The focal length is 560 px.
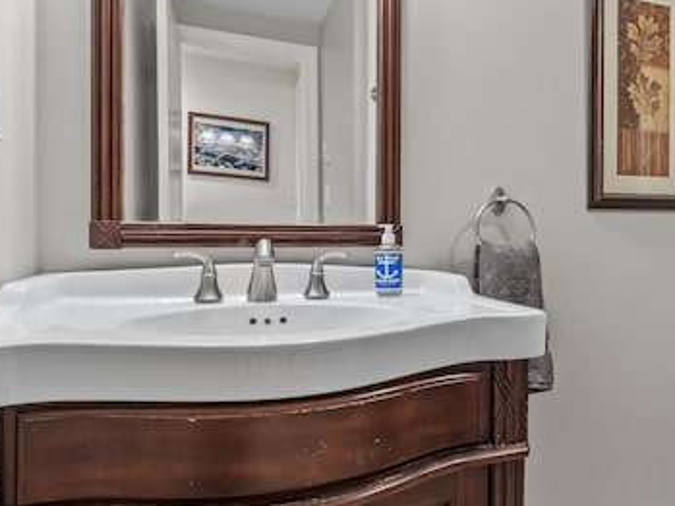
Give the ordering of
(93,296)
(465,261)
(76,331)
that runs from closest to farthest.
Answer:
1. (76,331)
2. (93,296)
3. (465,261)

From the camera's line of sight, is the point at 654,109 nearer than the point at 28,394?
No

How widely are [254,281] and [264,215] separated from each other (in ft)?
0.60

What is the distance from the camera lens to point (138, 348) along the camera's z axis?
2.31ft

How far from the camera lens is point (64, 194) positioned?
1210mm

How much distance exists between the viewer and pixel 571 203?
144 cm

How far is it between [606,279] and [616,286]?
41 mm

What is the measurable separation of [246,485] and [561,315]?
102cm

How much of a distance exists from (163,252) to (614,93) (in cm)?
121

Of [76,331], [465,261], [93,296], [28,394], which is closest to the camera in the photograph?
[28,394]

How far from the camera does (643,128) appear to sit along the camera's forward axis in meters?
1.47

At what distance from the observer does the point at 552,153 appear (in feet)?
4.68

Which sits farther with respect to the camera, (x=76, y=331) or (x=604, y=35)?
(x=604, y=35)

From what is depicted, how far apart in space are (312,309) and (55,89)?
658mm

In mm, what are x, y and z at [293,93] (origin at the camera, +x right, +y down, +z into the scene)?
(-91, -364, 1312)

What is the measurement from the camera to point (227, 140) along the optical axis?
1278 mm

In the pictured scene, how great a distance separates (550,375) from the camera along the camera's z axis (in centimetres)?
128

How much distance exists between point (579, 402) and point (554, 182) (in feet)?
2.01

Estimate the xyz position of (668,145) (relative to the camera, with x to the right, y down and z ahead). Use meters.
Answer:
(0.97, -0.31, 1.50)

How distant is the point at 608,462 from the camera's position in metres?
1.50

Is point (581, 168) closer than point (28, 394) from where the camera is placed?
No

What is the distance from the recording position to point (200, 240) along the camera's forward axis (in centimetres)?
125

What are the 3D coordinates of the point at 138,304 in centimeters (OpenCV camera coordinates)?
(-37, 10, 117)
